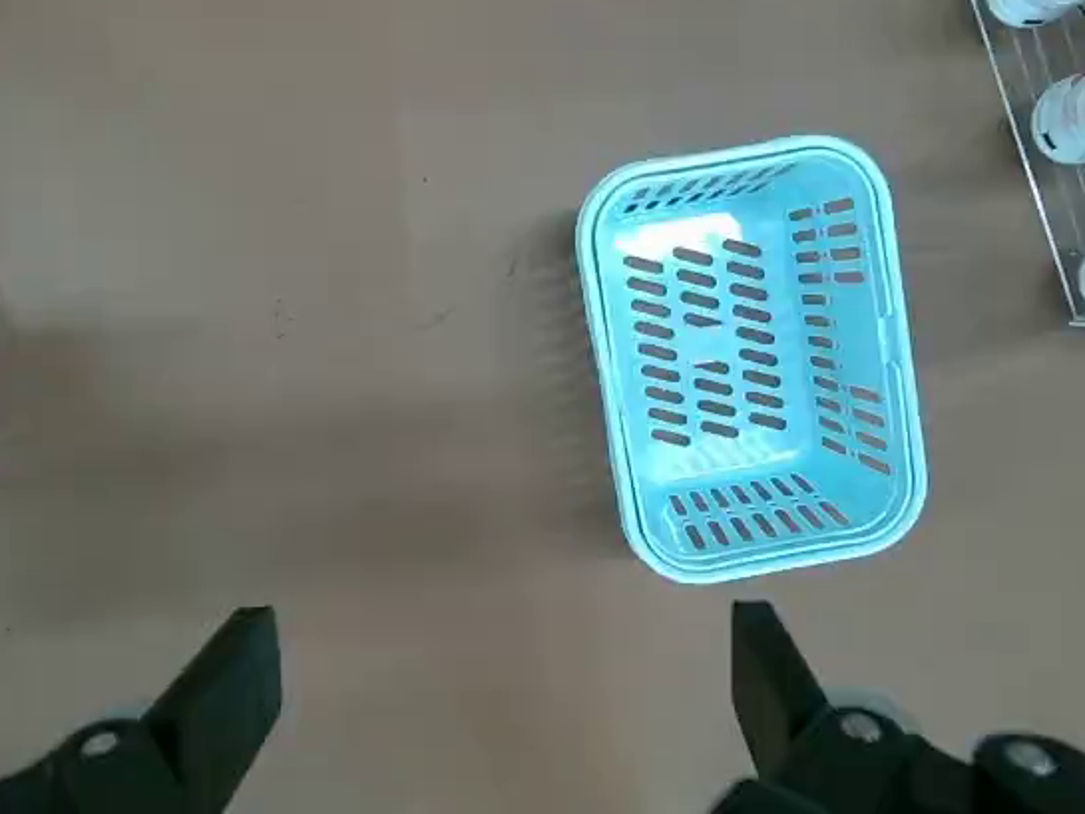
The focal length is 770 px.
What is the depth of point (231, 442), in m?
0.637
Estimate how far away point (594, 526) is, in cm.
65.0
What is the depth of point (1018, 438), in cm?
65.5
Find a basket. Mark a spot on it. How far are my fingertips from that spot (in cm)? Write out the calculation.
Where the fingertips would meet: pixel (511, 609), depth: about 15.6 cm
Basket: pixel (751, 357), depth: about 63.9 cm
Forward = object depth - fingertip depth = 63.9 - 15.6 = 48.3 cm
Right of the fingertips: about 17.2 cm
Down from the fingertips: about -4.0 cm
Straight-line distance = sqrt(forward^2 + right^2 + down^2) = sqrt(48.3^2 + 17.2^2 + (-4.0)^2) = 51.4 cm
